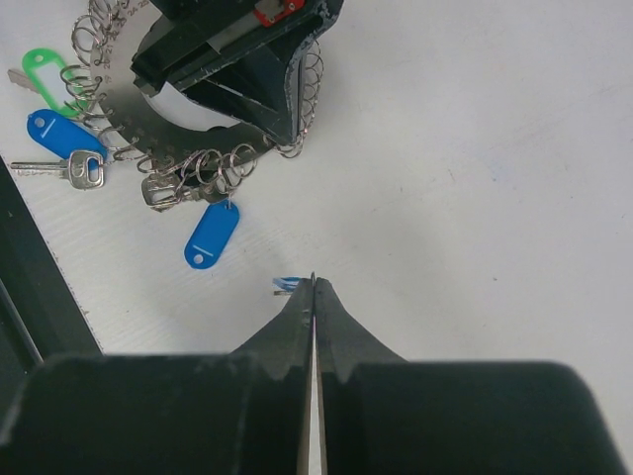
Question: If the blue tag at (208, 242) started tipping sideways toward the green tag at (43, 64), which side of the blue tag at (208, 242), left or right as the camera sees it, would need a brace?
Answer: Left.

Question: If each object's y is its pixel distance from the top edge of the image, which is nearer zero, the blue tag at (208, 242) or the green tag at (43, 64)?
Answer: The green tag.

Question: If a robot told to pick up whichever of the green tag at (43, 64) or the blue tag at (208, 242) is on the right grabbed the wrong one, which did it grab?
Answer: The green tag.

